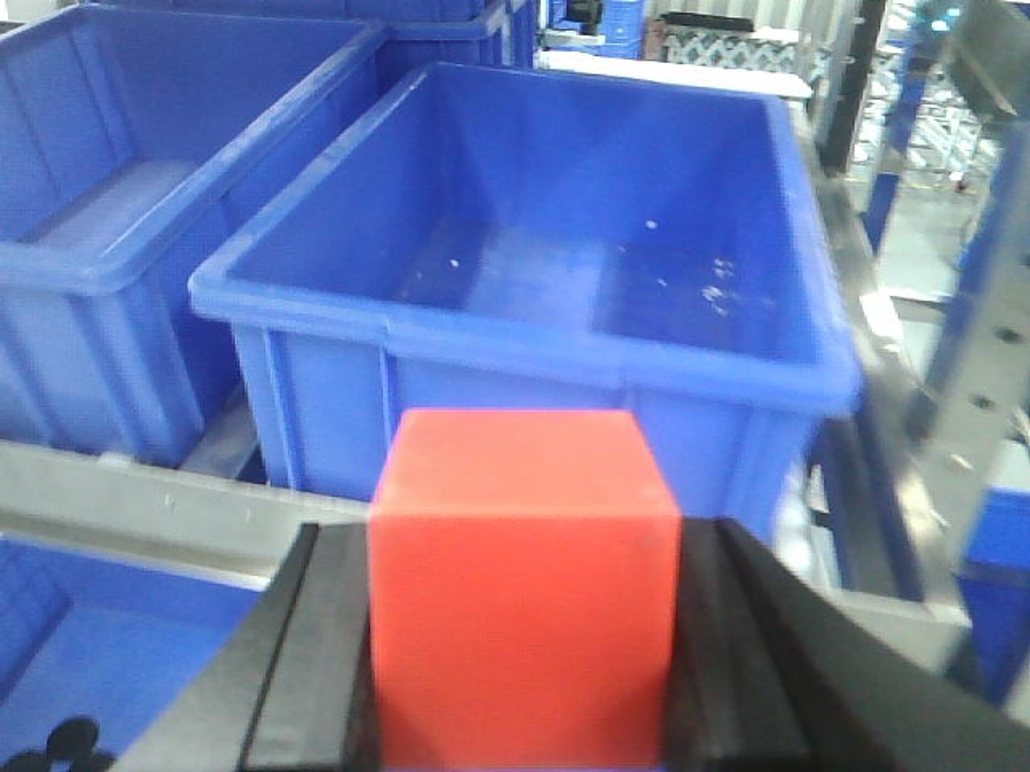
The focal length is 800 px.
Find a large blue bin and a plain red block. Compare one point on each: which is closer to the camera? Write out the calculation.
Large blue bin: pixel (556, 250), depth ≈ 84.4 cm
Plain red block: pixel (523, 531), depth ≈ 8.1 cm
Depths: 8.1 < 84.4
Closer: plain red block
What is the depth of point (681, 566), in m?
0.098
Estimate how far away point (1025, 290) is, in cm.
49.1
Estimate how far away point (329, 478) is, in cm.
50.0
